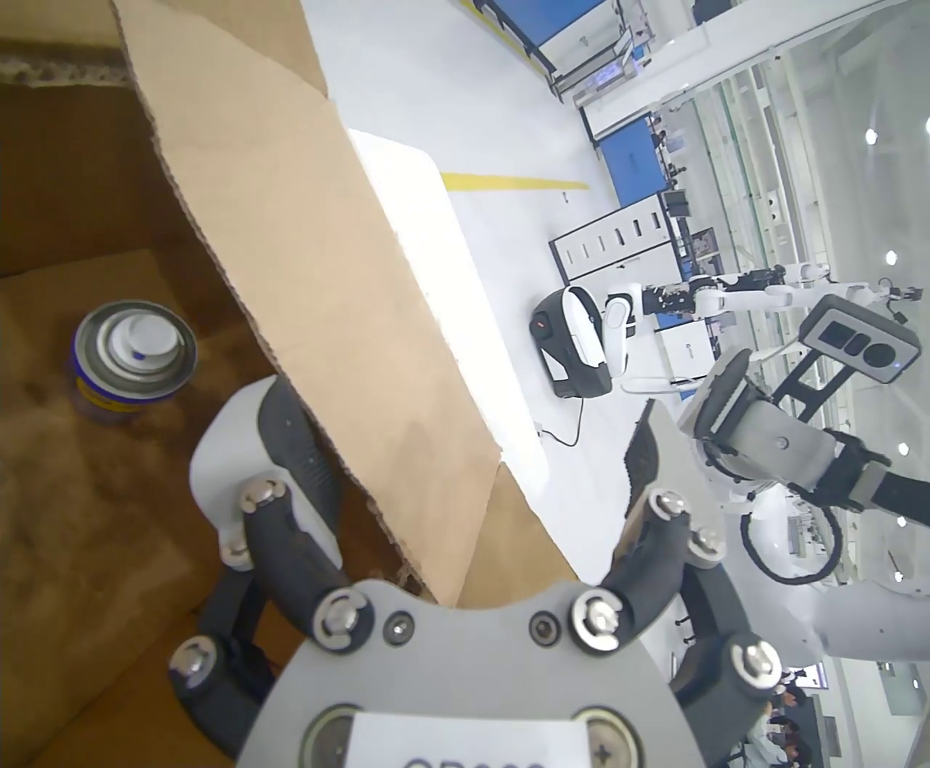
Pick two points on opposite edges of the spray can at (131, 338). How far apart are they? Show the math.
True size ≈ 4.5 cm
Opposite edges: (126, 301), (142, 406)
Size in the image = √((142 − 126)² + (406 − 301)²) = 106 px
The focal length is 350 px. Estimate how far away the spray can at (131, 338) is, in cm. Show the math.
Distance = focal length × true size ÷ size in the image = 350 × 4.5 ÷ 106 = 14.9 cm
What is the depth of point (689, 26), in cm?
392.0
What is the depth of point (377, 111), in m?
1.459
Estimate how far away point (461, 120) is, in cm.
204.5
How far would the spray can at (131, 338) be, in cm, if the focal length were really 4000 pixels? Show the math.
Distance = focal length × true size ÷ size in the image = 4000 × 4.5 ÷ 106 = 169.8 cm
